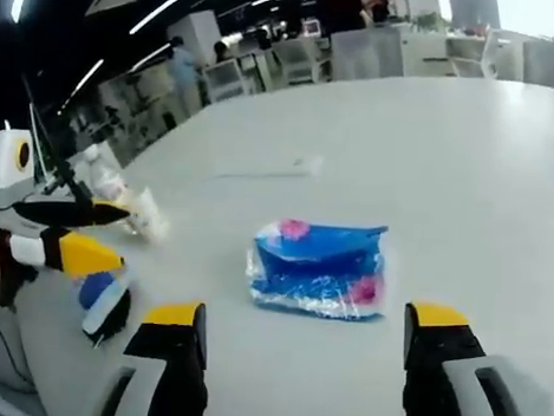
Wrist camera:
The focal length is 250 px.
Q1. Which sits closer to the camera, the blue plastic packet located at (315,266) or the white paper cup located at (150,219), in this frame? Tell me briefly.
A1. The blue plastic packet is in front.

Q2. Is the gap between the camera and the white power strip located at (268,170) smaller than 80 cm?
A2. yes

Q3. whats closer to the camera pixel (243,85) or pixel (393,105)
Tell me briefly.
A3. That would be pixel (393,105).

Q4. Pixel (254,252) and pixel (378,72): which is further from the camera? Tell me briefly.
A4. Pixel (378,72) is more distant.

